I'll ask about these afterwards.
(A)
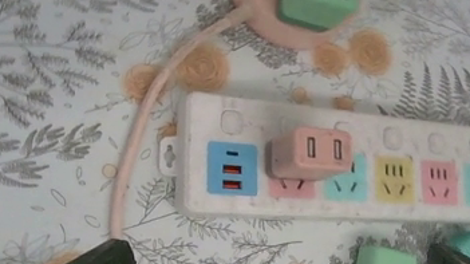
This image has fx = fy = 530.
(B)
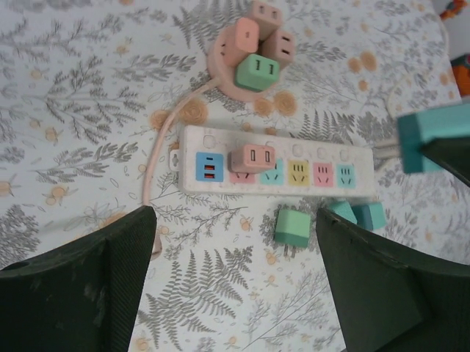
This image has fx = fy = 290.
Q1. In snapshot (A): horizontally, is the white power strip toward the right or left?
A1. Right.

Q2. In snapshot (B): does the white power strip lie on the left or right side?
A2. Right.

